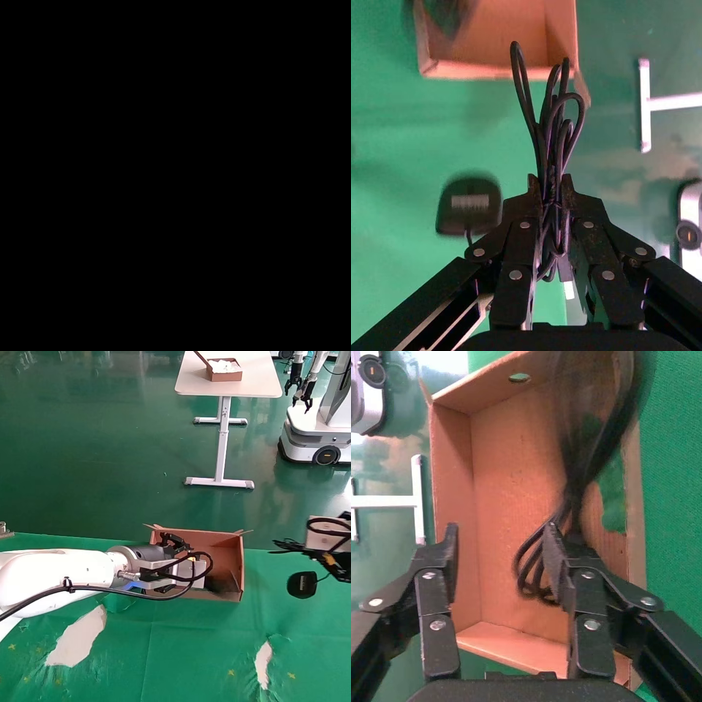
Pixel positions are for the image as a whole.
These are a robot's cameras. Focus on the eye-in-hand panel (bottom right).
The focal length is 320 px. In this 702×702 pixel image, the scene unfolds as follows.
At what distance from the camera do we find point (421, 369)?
5.630 feet

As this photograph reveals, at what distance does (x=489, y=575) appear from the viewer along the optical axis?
0.33 m

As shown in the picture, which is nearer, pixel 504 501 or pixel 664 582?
pixel 664 582

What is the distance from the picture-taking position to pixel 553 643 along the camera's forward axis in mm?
283

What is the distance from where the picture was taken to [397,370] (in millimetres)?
1854

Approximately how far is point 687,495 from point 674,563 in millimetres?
47

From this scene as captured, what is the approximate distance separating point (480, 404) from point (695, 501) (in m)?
0.20

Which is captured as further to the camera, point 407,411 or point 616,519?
point 407,411

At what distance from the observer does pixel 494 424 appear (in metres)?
0.31

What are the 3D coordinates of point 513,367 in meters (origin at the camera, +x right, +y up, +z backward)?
(-0.011, 0.125, -0.251)

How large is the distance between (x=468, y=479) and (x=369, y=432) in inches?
81.67

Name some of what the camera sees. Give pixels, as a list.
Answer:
- power cord (582,460)

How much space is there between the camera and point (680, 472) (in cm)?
22.4

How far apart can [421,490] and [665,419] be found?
1538mm

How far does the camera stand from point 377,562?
1.94m

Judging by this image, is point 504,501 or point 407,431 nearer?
point 504,501

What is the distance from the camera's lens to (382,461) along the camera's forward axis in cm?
197.3

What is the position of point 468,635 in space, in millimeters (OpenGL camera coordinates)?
(-56, -106, -302)
